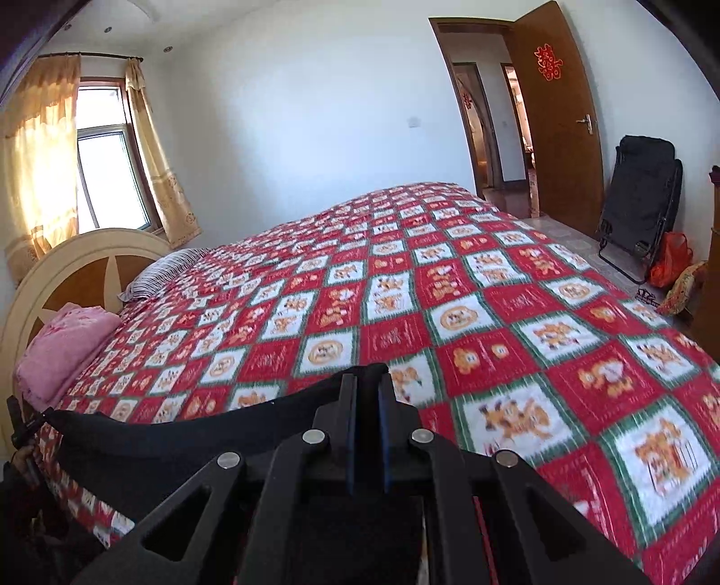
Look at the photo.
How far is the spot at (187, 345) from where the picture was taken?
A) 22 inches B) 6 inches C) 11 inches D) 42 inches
A
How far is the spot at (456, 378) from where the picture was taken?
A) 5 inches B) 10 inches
B
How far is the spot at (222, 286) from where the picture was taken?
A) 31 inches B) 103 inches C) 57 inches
A
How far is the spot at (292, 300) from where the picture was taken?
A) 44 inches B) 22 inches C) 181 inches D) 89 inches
B
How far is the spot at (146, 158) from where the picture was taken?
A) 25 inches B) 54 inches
B
